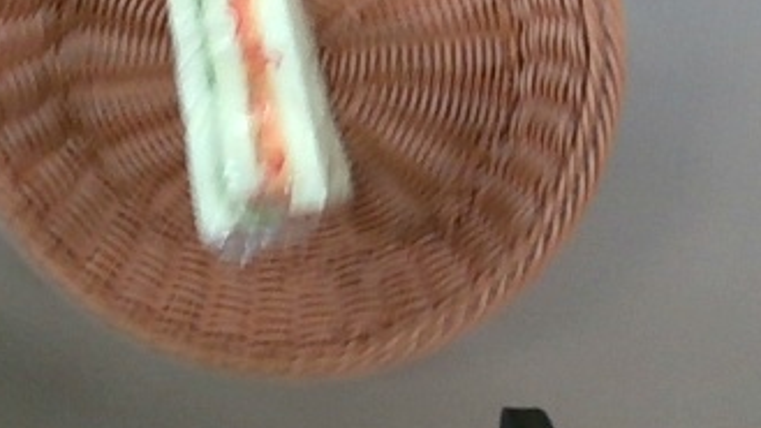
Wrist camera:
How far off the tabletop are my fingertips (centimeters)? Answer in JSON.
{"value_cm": 28.6}
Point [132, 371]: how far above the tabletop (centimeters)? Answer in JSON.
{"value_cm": 0.0}
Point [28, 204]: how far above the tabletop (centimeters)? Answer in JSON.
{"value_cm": 4.6}
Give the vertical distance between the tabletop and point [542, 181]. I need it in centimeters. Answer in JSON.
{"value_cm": 4.2}
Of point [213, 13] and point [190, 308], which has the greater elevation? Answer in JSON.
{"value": "point [213, 13]"}
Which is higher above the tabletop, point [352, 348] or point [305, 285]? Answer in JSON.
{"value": "point [352, 348]"}
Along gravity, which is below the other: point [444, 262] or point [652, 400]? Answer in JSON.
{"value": "point [652, 400]"}
